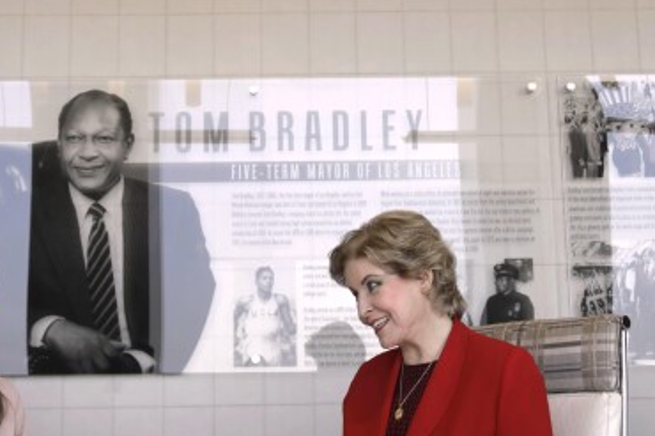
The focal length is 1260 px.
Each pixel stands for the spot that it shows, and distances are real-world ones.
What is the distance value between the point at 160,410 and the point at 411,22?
56.0 inches

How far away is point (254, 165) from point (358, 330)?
23.4 inches

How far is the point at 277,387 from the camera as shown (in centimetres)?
380

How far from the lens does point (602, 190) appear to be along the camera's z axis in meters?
3.92

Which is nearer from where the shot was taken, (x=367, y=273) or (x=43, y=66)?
(x=367, y=273)

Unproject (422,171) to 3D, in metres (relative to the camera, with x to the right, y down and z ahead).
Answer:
(0.29, -0.15, 3.91)

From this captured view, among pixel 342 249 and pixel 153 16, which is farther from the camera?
pixel 153 16

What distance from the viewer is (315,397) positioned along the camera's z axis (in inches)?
149

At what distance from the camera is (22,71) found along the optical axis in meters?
3.87

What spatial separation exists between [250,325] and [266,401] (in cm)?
23

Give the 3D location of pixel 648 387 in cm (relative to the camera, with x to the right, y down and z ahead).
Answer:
(97, 51, 385)

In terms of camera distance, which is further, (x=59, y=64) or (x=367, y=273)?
(x=59, y=64)

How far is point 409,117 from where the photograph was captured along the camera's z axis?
3.92m

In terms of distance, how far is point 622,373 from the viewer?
2471 millimetres

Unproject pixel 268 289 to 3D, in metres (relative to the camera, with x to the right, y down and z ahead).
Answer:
(-0.18, 0.22, 3.85)

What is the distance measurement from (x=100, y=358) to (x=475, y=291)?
1144 millimetres

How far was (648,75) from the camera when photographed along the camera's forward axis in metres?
3.97

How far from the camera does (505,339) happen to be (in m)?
2.68

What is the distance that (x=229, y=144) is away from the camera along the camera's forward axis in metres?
3.88

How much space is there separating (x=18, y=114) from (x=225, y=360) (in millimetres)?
986

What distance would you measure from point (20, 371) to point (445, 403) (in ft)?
6.06
